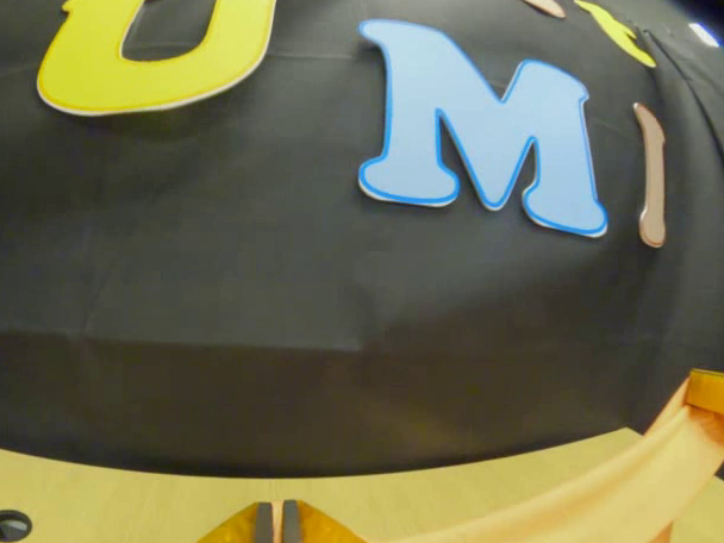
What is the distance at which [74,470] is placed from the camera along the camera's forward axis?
300 mm

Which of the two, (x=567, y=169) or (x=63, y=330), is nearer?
(x=63, y=330)

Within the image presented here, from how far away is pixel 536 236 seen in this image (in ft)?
1.597

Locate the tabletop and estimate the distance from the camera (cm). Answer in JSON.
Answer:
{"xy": [85, 509], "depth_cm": 24.2}

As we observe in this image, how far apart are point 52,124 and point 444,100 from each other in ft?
1.620

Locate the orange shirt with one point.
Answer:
[561, 532]

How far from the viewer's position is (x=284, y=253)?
16.12 inches

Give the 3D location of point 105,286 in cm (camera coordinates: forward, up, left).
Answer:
(34.5, -1.0, 27.5)

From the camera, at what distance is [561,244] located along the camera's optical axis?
499 millimetres

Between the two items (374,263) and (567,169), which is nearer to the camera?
(374,263)

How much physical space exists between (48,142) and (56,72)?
5.14 inches

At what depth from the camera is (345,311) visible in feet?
1.380

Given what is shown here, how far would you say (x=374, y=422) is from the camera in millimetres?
433

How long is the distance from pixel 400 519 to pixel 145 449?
0.324 m

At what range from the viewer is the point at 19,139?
1.004ft

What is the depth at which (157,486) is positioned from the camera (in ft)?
1.059

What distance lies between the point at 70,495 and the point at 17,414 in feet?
0.514

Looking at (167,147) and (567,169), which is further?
(567,169)

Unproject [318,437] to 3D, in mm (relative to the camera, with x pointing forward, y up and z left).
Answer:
(414, -225, 45)
